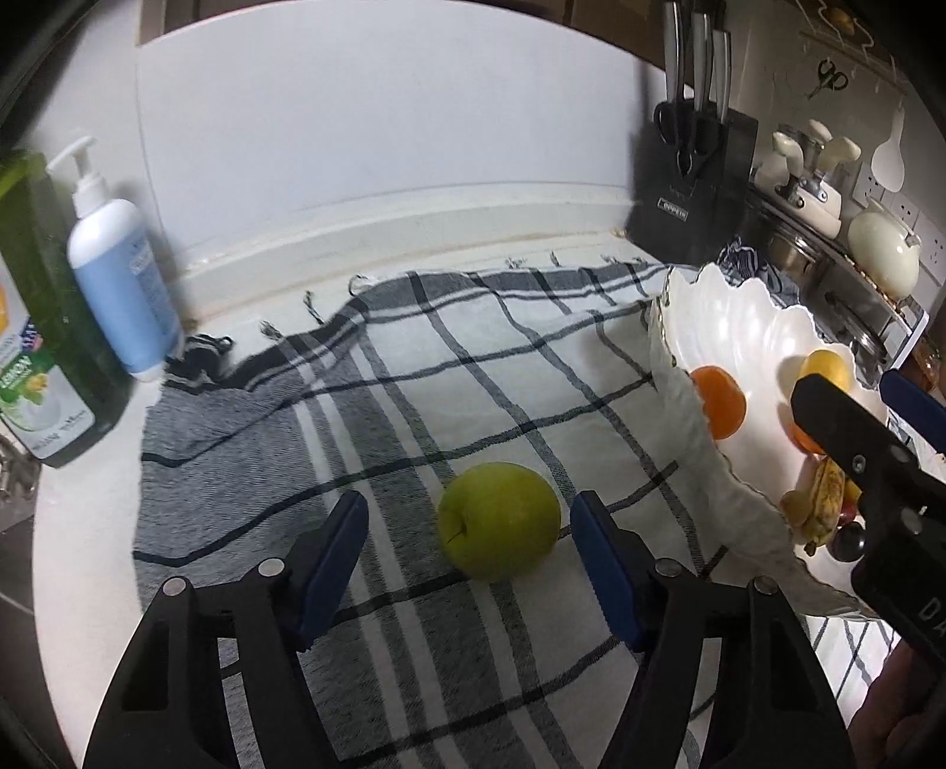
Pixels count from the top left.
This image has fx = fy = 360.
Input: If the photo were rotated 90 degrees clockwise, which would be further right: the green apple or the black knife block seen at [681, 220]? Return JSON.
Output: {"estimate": "the black knife block"}
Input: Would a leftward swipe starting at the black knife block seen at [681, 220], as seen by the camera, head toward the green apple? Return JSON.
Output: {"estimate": "yes"}
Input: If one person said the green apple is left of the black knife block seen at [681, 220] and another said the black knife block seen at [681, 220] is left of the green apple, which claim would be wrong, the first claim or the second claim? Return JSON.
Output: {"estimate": "the second claim"}
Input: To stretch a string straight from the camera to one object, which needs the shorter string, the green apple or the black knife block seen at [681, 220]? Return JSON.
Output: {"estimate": "the green apple"}
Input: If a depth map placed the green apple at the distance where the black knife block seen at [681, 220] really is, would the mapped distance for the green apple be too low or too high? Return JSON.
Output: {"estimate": "too high"}
